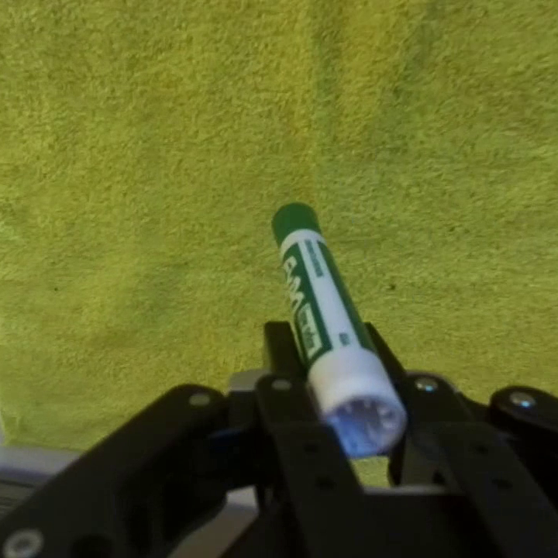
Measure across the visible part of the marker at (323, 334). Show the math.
Physical span: about 1.7 cm
Endpoints: (300, 346), (359, 318)
Span in pixels = sqrt((359 - 300)^2 + (346 - 318)^2) = 65 px
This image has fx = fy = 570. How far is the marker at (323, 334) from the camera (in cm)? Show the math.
Depth = focal length * physical span / span in pixels = 570 * 1.7 / 65 = 14.9 cm
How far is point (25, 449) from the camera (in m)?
0.388
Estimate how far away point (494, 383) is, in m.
0.325
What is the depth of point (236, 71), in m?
0.233
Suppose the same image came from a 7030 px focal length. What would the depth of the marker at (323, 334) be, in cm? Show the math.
Depth = focal length * physical span / span in pixels = 7030 * 1.7 / 65 = 183.9 cm
